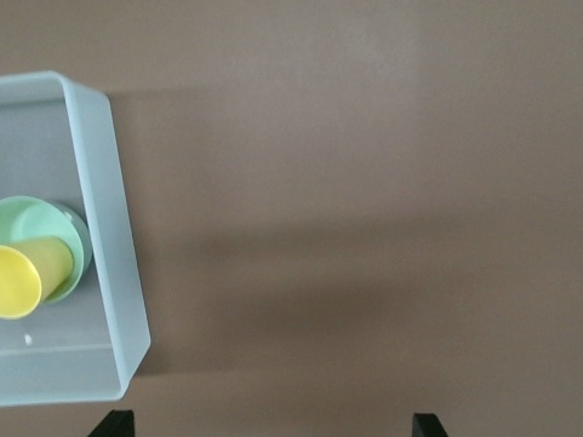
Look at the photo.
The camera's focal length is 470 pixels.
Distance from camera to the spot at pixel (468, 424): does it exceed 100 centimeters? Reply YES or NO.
NO
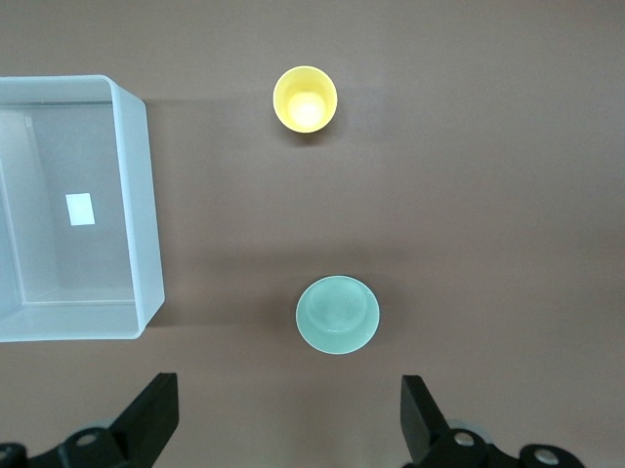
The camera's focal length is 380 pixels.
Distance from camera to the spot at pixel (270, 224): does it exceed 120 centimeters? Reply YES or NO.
NO
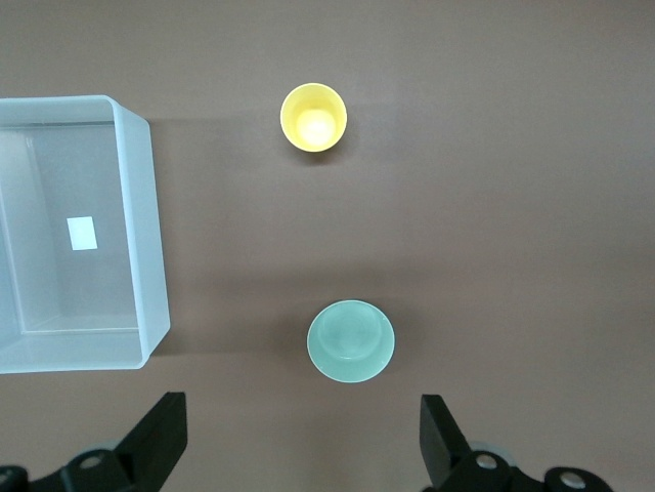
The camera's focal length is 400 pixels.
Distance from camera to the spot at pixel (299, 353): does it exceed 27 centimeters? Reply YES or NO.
YES
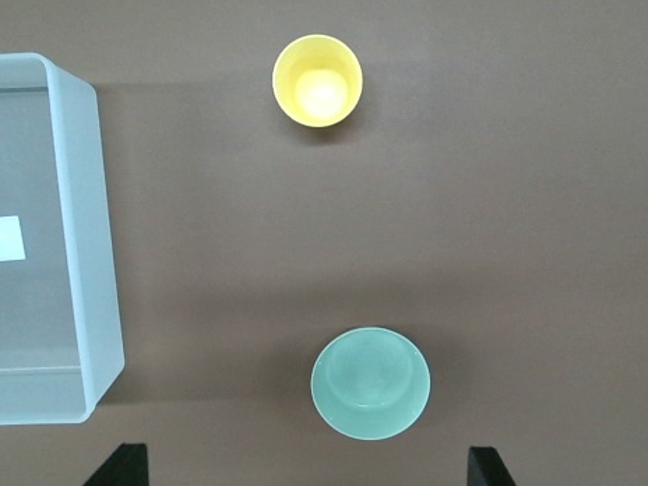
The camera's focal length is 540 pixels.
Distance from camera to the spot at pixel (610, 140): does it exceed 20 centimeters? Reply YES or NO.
YES
